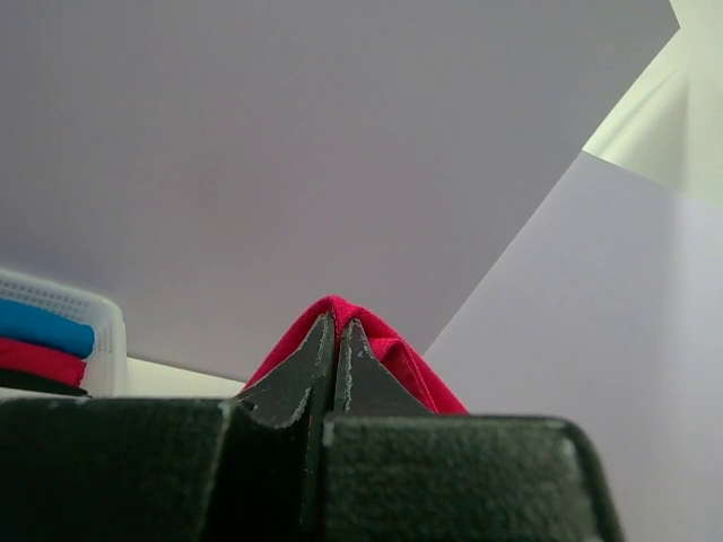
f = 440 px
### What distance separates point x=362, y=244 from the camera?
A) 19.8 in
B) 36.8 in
B)

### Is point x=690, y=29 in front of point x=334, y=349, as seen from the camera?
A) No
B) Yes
A)

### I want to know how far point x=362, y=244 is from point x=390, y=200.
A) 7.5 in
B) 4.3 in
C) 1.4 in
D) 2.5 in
B)

